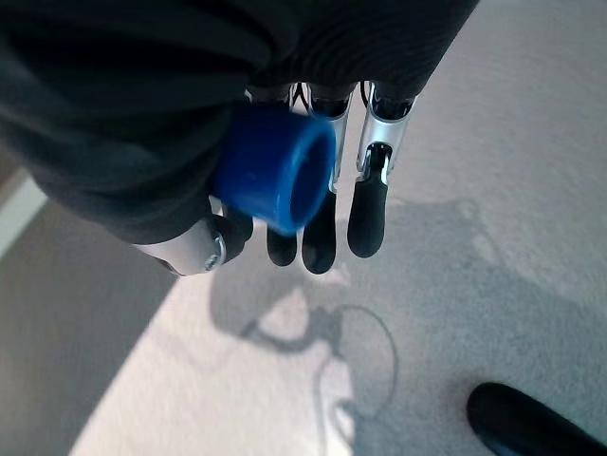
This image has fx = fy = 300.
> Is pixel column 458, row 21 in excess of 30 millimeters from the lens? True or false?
true
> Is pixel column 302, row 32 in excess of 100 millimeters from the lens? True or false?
false
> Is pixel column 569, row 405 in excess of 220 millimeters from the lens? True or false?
true
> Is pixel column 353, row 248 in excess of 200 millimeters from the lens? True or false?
false
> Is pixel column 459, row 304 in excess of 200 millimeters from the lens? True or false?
true
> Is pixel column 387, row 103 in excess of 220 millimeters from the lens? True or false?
false
